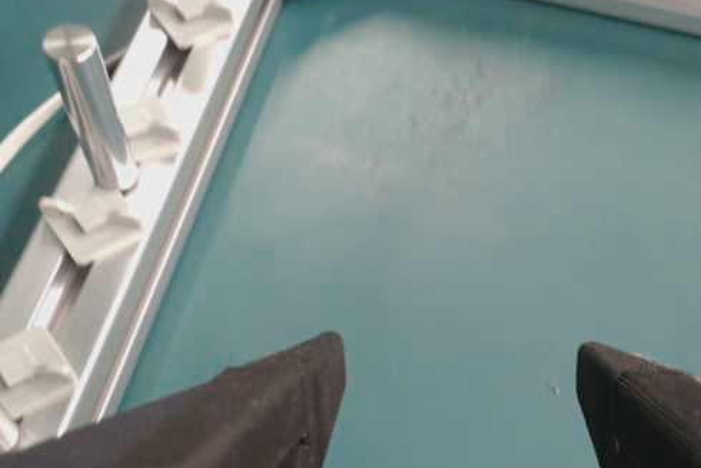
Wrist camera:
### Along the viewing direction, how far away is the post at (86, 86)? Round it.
21cm

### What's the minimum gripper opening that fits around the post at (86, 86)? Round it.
1cm

